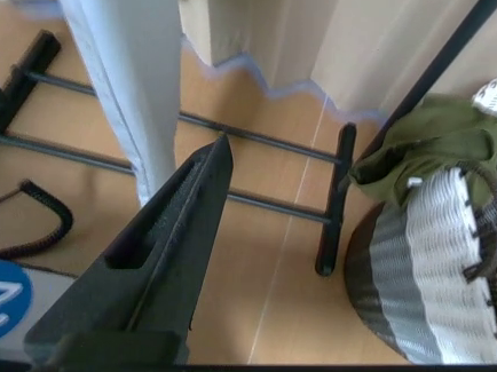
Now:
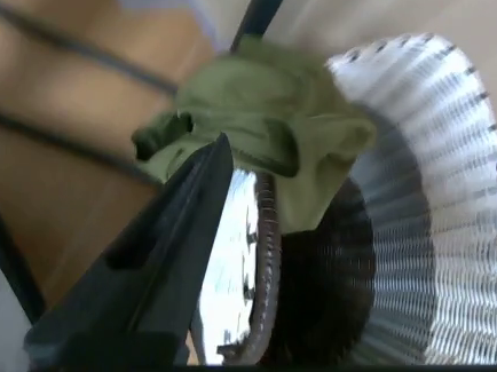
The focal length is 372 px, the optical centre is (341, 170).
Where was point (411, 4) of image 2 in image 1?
[488, 54]
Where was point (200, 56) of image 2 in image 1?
[326, 125]
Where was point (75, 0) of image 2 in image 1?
[240, 105]
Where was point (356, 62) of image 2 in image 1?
[484, 97]
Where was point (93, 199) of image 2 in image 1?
[279, 242]
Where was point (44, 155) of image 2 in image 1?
[242, 215]
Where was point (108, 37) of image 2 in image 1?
[265, 125]
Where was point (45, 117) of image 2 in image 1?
[238, 188]
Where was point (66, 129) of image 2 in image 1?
[253, 194]
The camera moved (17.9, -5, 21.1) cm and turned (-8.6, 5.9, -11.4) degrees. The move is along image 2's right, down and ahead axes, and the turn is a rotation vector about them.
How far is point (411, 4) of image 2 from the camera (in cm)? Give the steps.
Same point in image 1: (488, 54)
Lens distortion: small
Corrected for the turn = (488, 54) rotated by (8.6, -5.9, 11.4) degrees = (478, 24)
Disparity in x = 478 − 411 = 67 px
Pixels from centre = 478 − 341 = 137 px
Depth = (focal length × move right − pixels from centre × move ahead) / disparity = (372 × 17.9 − 137 × 21.1) / 67 = (6658.8 − 2890.7) / 67 = 3768.1 / 67 = 56.2 cm
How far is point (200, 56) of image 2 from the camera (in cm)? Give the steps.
Same point in image 1: (326, 125)
Lens distortion: small
Corrected for the turn = (326, 125) rotated by (8.6, -5.9, 11.4) degrees = (302, 60)
Disparity in x = 302 − 200 = 102 px
Pixels from centre = 302 − 341 = -39 px
Depth = (focal length × move right − pixels from centre × move ahead) / disparity = (372 × 17.9 − (-39) × 21.1) / 102 = (6658.8 − (-822.9)) / 102 = 7481.7 / 102 = 73.3 cm
